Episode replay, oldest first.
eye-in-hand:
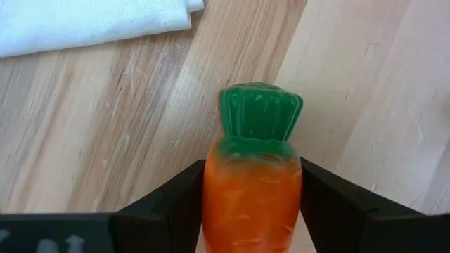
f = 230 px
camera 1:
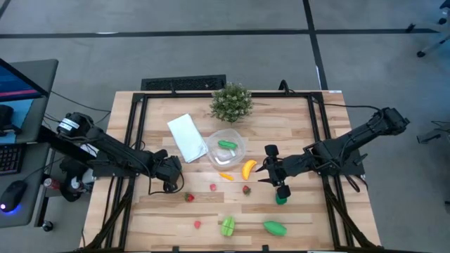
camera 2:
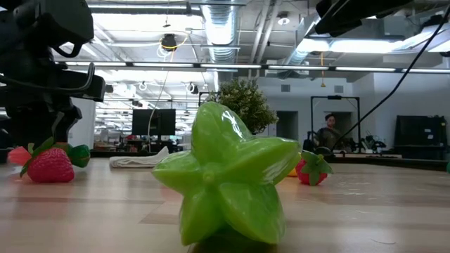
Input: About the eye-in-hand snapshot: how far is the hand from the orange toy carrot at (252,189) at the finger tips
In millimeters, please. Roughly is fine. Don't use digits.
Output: twenty-nine millimetres
